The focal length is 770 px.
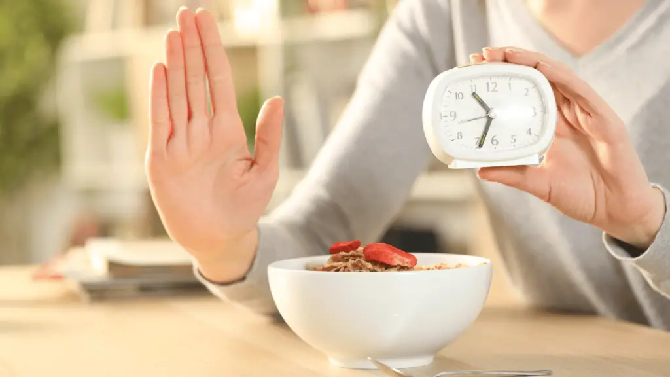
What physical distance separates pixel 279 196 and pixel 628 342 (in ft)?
7.04

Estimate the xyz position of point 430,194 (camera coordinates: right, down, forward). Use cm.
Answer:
(32, 2, 260)

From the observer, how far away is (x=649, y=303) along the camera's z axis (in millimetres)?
1073

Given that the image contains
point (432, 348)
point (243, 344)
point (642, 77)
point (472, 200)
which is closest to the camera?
point (432, 348)

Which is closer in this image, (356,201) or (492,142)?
(492,142)

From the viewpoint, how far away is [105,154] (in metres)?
3.59

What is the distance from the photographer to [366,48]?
269cm

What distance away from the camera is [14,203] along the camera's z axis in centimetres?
396

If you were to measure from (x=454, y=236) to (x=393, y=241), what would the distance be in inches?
9.8

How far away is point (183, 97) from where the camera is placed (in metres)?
0.79

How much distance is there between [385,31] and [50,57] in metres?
2.97

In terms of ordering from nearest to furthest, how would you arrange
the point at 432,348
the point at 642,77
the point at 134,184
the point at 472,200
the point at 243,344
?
the point at 432,348, the point at 243,344, the point at 642,77, the point at 472,200, the point at 134,184

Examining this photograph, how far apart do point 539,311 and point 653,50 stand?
0.38 metres

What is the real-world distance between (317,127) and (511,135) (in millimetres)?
1971

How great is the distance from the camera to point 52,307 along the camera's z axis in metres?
1.09

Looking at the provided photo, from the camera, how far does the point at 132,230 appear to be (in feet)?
11.8

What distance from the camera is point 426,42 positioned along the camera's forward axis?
1235mm

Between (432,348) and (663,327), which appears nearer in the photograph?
(432,348)

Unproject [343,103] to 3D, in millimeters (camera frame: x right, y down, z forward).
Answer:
(30, -288, 2615)

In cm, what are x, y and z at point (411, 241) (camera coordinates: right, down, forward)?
(27, 18, 271)

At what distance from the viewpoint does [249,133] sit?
2846 millimetres

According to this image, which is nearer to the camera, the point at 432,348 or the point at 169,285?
the point at 432,348

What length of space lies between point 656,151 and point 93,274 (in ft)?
2.72
